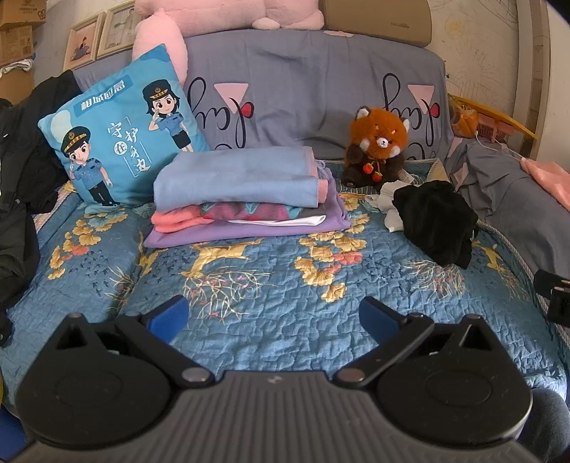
For the spot at pixel (237,74) versus the spot at pixel (493,166), closer to the camera is the spot at pixel (493,166).
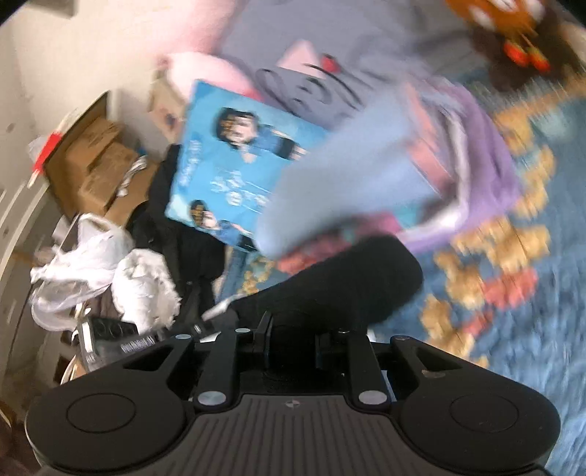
For the spot at pixel (90,296) versus the spot at pixel (191,60), closer to the camera is the spot at pixel (191,60).
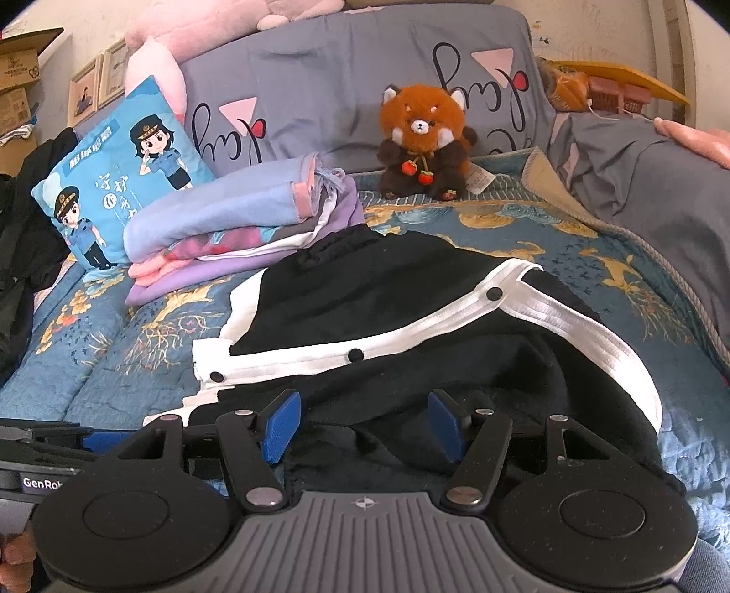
For the spot at pixel (458,273) versus the spot at pixel (379,212), closer to the camera is the spot at pixel (458,273).
